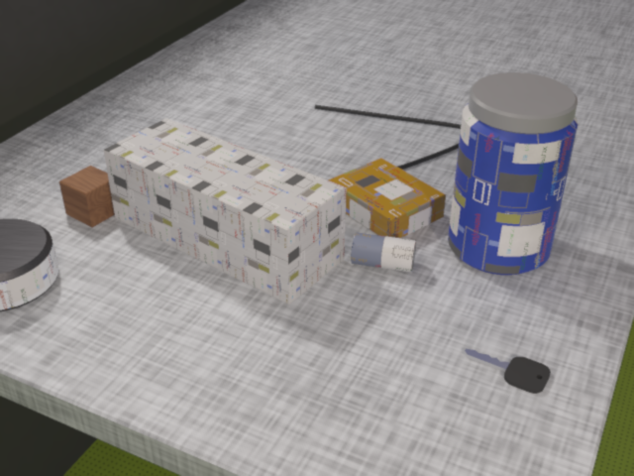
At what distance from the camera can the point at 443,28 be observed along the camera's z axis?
1100mm

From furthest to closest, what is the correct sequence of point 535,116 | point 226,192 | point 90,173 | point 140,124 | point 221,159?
point 140,124 > point 90,173 > point 221,159 > point 226,192 > point 535,116

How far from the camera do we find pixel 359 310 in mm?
610

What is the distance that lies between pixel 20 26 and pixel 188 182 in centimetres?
42.4

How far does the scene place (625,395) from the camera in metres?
1.361

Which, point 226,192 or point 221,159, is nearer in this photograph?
point 226,192

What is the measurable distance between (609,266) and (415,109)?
1.045ft

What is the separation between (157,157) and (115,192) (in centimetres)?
6.0

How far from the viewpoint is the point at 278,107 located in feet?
2.943

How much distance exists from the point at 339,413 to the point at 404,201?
0.229 m

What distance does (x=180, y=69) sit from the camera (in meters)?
0.983

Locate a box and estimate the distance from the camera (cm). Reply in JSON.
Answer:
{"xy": [389, 198], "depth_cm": 69.4}

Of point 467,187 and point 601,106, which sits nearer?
point 467,187

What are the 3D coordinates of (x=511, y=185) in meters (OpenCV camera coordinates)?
(0.145, -0.039, 0.591)

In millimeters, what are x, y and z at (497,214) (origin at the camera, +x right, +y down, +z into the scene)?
(138, -18, 608)

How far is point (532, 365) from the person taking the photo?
55.6 centimetres

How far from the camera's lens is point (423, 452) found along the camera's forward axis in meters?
0.498

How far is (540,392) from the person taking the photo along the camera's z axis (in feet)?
1.771

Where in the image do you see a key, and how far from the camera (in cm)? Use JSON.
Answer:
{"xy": [517, 371], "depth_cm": 55.1}
